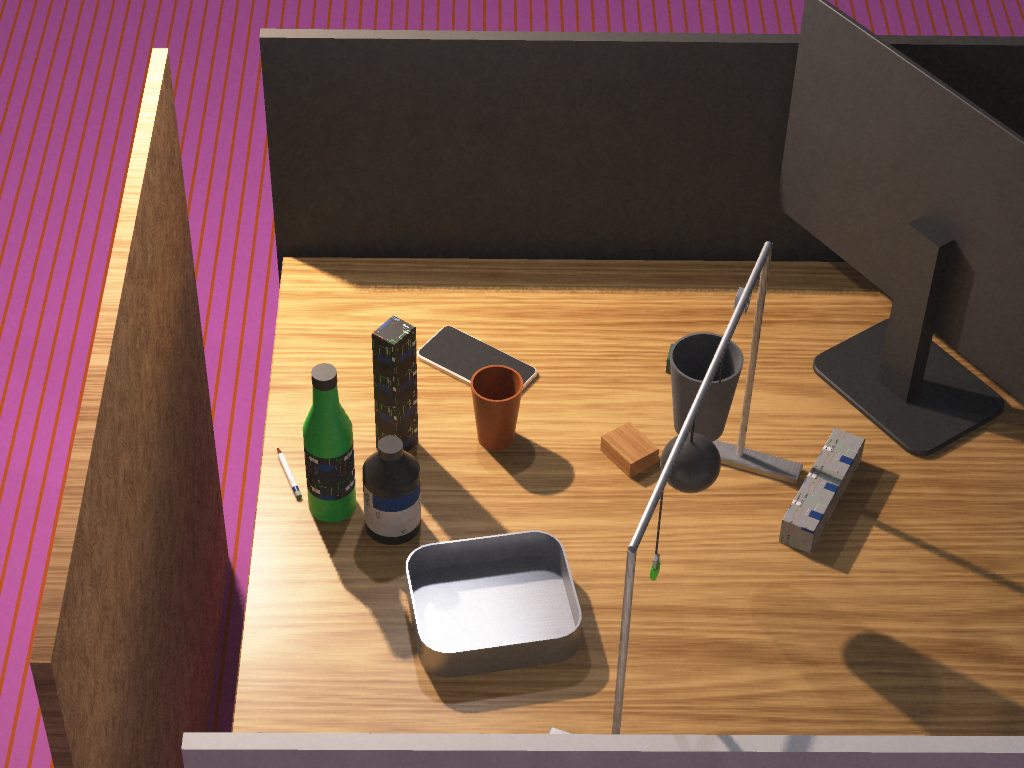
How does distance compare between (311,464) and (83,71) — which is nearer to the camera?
(311,464)

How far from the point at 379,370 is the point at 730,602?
0.514 m

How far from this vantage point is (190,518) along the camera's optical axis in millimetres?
2933

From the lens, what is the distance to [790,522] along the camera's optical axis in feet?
8.288

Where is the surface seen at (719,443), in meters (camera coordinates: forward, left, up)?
(2.660, -0.267, -0.077)

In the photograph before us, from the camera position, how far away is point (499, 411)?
102.32 inches

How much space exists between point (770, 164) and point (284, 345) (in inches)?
27.87

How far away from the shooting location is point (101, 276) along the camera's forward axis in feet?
12.721

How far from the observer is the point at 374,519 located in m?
2.519

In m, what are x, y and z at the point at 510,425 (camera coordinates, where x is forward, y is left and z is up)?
(2.631, 0.002, -0.053)

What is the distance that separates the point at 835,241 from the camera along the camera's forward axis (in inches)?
108.30

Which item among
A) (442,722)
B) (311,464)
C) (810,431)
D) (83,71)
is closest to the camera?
(442,722)

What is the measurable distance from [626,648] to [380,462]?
17.81 inches

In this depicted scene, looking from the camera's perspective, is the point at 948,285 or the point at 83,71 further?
the point at 83,71

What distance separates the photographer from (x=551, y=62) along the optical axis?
8.893 feet

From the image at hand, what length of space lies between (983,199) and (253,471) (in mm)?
1504

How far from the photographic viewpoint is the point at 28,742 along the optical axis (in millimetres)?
3119
